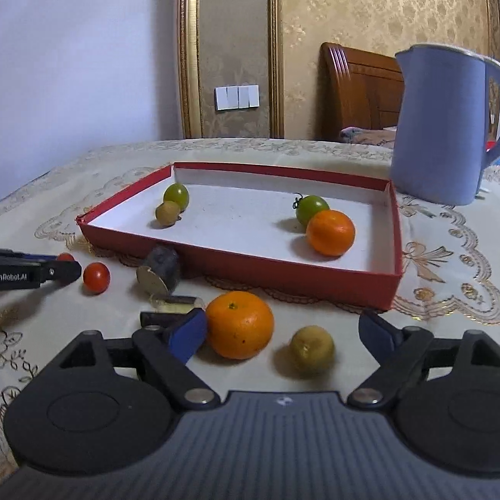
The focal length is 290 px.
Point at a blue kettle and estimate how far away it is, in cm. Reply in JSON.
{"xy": [440, 159], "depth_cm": 34.1}
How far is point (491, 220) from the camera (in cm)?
32.1
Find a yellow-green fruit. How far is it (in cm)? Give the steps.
Position in the image: (311, 346)
Opposite edges: (291, 356), (333, 342)
Size in the image = √((333 - 291)² + (356 - 342)²) = 44 px
Actual size ≈ 2.5 cm
Distance from the camera = focal length · actual size / size in the image = 290 · 2.5 / 44 = 16.5 cm
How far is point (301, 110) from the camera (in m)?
1.16
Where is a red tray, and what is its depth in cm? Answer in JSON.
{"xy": [239, 230], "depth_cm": 29.4}
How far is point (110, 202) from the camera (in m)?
0.30
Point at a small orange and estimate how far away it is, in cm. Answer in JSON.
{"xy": [241, 322], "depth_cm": 15.4}
